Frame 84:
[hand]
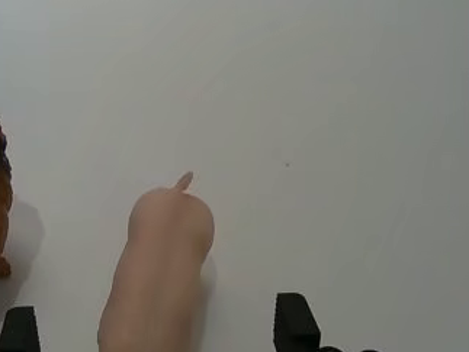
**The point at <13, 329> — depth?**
15 centimetres.

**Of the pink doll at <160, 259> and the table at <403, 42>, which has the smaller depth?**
The pink doll.

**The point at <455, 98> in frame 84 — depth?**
32 centimetres.

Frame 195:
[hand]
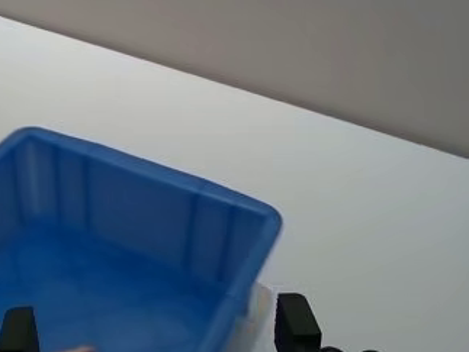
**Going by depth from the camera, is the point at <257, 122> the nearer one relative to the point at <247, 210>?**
Nope.

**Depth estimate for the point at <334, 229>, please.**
43 centimetres.

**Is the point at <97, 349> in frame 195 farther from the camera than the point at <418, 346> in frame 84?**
Yep.

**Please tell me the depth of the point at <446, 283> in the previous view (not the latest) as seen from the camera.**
25 centimetres.

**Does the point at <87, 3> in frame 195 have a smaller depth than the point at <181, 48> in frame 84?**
Nope.

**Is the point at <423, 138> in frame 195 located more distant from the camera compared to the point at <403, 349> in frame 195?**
Yep.

